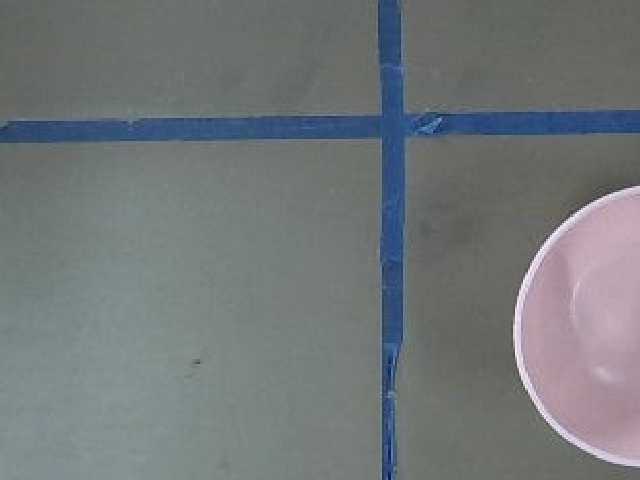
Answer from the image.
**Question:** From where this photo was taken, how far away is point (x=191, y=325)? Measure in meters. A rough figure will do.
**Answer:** 0.45 m

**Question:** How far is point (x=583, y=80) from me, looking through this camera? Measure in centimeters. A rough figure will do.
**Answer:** 42 cm

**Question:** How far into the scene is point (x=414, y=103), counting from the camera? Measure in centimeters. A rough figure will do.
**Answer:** 43 cm

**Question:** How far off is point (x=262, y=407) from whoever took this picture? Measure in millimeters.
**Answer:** 450 mm

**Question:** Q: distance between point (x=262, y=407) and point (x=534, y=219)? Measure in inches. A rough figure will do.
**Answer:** 6 in

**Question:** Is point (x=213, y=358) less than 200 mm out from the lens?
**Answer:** No

